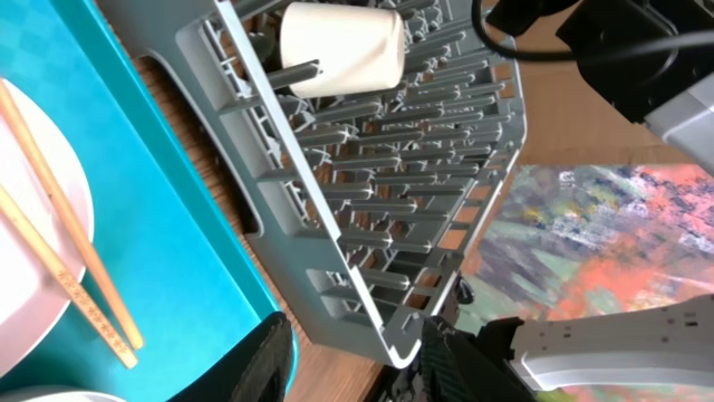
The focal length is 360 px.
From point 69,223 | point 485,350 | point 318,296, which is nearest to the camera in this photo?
point 69,223

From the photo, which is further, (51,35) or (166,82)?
(166,82)

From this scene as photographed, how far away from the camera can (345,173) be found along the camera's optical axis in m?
0.408

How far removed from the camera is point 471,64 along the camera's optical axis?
503mm

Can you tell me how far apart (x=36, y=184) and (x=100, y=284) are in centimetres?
6.3

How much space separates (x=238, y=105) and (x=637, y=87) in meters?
0.244

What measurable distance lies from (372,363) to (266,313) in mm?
203

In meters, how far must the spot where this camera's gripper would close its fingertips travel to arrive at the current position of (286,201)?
0.186

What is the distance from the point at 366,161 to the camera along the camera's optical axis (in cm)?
35.8

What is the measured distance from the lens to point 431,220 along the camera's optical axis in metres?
0.484

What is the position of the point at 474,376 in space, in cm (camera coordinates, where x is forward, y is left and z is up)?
(6.2, -2.0, -3.0)

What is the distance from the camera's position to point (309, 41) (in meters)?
0.268

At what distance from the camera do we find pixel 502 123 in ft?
2.045

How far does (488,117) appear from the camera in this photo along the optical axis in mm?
613

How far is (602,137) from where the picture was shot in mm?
766

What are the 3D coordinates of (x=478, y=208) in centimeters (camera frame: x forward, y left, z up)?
(50.5, -16.7, -0.9)

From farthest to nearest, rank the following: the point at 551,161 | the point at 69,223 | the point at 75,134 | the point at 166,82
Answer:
the point at 551,161 → the point at 166,82 → the point at 75,134 → the point at 69,223

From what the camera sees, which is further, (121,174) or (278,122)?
(121,174)

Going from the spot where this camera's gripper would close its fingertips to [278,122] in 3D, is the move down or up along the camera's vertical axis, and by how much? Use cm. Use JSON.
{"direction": "up", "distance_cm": 8.1}

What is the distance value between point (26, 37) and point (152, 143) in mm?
83

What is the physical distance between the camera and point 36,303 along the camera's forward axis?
0.195 m

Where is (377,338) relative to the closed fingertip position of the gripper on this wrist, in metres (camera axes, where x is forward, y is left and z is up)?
(0.214, -0.018, -0.083)

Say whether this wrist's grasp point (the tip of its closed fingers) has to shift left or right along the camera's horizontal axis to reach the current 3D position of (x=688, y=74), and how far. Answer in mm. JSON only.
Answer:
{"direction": "right", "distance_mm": 186}

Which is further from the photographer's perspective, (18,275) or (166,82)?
(166,82)

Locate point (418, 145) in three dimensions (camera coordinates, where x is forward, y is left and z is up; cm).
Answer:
(52.1, -8.7, 8.0)

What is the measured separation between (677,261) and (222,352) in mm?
1003

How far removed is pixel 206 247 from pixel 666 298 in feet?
3.578
